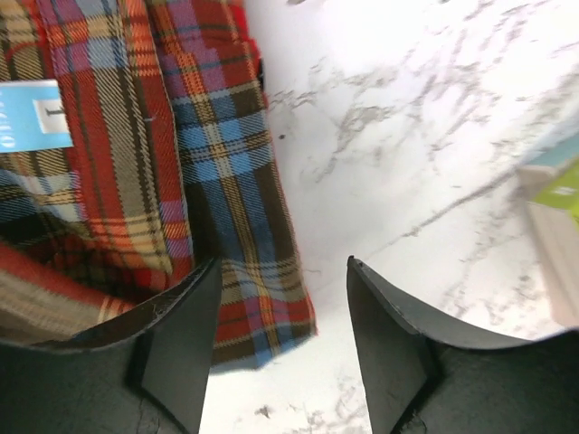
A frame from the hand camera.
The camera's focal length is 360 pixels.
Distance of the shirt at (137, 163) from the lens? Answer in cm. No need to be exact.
11

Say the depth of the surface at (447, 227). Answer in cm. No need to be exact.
21

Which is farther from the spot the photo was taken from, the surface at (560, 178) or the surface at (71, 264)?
surface at (560, 178)

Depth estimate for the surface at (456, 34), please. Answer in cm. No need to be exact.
18

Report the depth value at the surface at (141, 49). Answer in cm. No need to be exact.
11

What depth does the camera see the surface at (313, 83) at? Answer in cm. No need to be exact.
17

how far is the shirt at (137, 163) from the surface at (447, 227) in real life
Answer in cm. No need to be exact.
18

